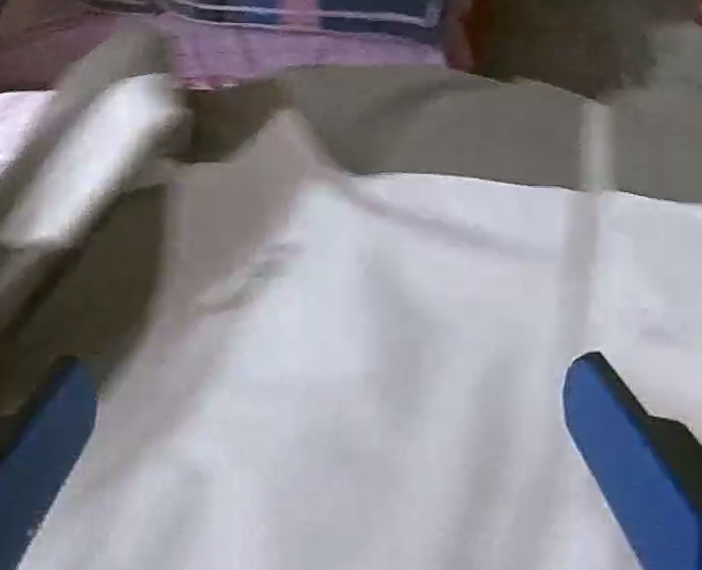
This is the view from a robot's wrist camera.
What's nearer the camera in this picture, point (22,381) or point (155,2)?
The nearer one is point (22,381).
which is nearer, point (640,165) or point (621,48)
point (640,165)
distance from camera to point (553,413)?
Approximately 20.8 centimetres.
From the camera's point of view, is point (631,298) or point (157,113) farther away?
Probably point (157,113).
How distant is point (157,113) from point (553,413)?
It comes to 23.2 centimetres.
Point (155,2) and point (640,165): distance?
The distance is about 122.8 centimetres.
